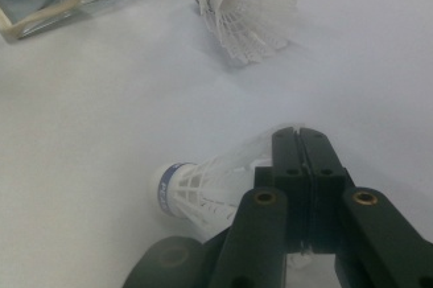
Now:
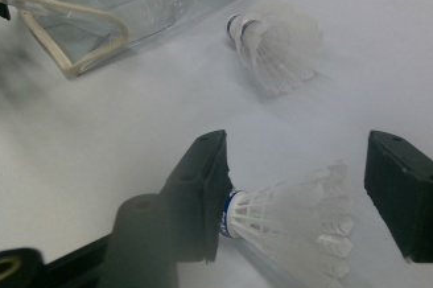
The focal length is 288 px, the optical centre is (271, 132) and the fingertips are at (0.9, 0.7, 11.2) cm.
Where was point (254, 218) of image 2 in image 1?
[194, 191]
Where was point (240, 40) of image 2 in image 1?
[207, 4]
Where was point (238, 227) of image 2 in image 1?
[179, 203]
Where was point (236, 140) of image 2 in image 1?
[194, 113]
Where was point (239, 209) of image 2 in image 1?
[182, 181]
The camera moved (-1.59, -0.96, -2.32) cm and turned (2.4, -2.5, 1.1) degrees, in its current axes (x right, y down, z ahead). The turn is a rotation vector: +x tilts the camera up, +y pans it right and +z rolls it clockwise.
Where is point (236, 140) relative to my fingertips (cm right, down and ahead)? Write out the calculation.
In image 1: (194, 113)
Lens distortion: small
Corrected for the turn = (194, 113) rotated by (-2.4, 2.5, -1.1) degrees = (207, 127)
Shift in x = 207 − 236 = -29 px
Pixels from centre = 207 − 271 = -64 px
Depth = (focal length × move right − pixels from centre × move ahead) ÷ shift = (288 × (-1.59) − (-64) × (-2.32)) ÷ (-29) = (-457.92 − 148.48) ÷ (-29) = -606.4 ÷ (-29) = 20.9 cm
Right of the camera = (x − centre x) × depth ÷ focal length = (236 − 271) × 20.9 ÷ 288 = -2.5 cm
Down from the camera = (y − centre y) × depth ÷ focal length = (140 − 132) × 20.9 ÷ 288 = 0.6 cm
Offset = (right, down, depth) − fingertips = (-2.5, 0.6, 20.9) − (0.9, 0.7, 11.2) = (-3.4, -0.1, 9.7) cm
Between the fingers? no
